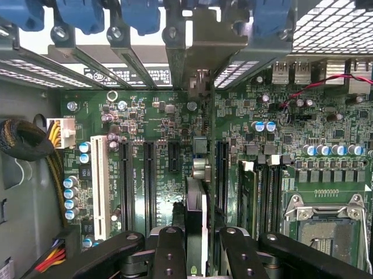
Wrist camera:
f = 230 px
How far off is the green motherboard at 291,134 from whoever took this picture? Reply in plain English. The camera is 19.8 cm from the green motherboard at 291,134.
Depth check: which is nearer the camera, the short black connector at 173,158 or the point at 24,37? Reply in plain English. Looks like the point at 24,37.
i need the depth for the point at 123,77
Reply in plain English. Around 14.2 cm.
